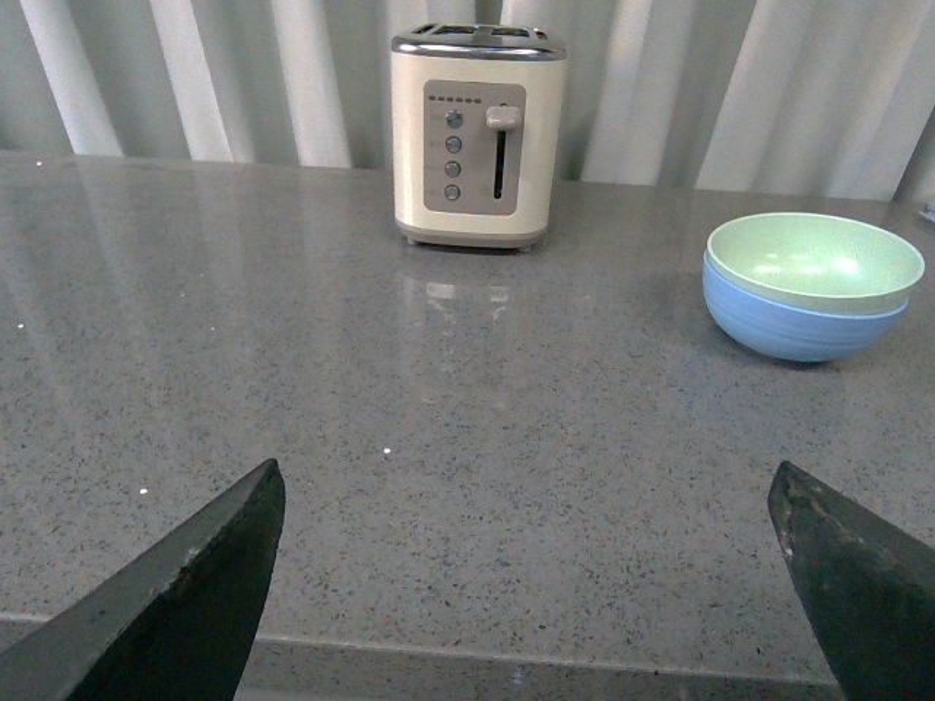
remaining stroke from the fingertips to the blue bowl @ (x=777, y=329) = 10.4 in
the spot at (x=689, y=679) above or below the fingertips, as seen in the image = below
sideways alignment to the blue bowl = 7.8 in to the right
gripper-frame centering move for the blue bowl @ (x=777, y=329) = 7.8 in to the right and 4.2 in down
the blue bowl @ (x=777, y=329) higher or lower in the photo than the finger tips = higher
